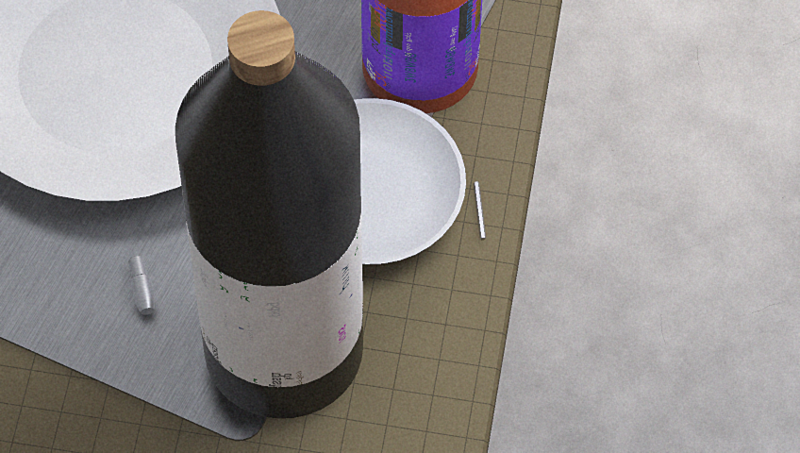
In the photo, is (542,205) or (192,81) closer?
(192,81)

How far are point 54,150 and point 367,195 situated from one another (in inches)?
7.15

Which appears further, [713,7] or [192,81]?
[713,7]

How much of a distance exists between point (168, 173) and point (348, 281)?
191 millimetres

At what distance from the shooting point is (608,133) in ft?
7.598

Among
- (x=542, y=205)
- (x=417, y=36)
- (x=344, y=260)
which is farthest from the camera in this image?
(x=542, y=205)

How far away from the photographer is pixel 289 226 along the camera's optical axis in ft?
4.062

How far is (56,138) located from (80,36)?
71mm

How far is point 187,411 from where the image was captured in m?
1.426

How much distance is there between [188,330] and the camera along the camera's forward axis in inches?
57.09

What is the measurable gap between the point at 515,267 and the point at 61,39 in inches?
11.91

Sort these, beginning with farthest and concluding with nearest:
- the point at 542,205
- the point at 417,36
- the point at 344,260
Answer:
the point at 542,205 → the point at 417,36 → the point at 344,260

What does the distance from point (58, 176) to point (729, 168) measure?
3.129ft

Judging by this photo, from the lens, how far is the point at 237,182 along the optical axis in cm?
121.5

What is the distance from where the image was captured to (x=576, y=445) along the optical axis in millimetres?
2170

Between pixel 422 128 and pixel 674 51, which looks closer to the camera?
pixel 422 128

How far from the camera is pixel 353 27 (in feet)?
5.078

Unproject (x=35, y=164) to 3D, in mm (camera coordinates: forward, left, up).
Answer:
(1482, 207, 35)

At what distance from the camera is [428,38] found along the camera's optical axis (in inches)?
57.05

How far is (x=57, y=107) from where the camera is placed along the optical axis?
4.971 ft

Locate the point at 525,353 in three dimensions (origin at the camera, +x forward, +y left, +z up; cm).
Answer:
(221.1, -10.6, -10.7)

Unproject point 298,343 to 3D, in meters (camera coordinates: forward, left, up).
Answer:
(1.347, 0.052, -0.060)

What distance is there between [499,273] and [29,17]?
32.0 cm
